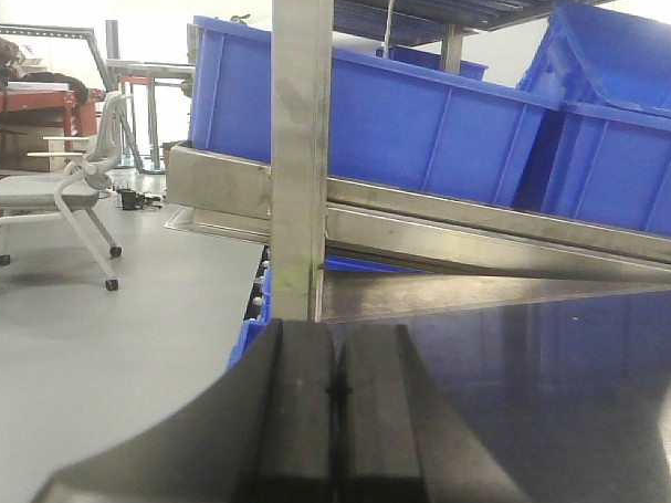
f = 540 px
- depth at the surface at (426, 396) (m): 0.09
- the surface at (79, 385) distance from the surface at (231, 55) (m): 1.33
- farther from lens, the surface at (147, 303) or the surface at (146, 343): surface at (147, 303)
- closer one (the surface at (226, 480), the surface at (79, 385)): surface at (226, 480)
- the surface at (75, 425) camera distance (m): 1.45
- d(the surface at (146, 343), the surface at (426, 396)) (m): 1.95
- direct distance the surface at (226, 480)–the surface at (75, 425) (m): 1.60
